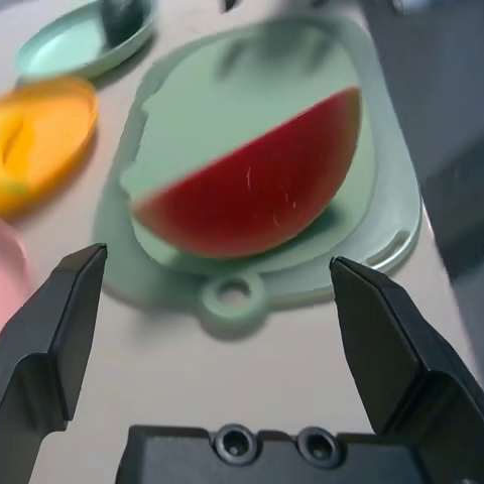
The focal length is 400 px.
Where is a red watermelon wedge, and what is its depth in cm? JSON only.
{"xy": [257, 196], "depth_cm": 20.9}
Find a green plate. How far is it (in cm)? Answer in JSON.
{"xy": [69, 45], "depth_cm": 52.8}
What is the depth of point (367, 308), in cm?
10.1
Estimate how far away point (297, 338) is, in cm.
20.0
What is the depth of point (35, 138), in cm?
40.8
